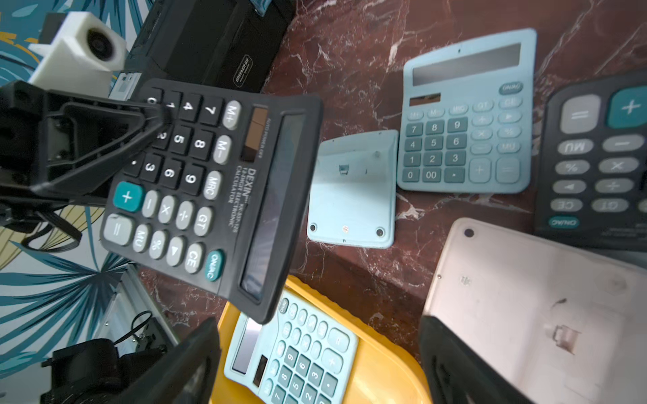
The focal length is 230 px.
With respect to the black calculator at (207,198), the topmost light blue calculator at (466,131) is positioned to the right in the frame.
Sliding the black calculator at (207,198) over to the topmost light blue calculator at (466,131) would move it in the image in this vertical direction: up.
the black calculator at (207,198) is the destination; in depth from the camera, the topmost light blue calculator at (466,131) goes closer
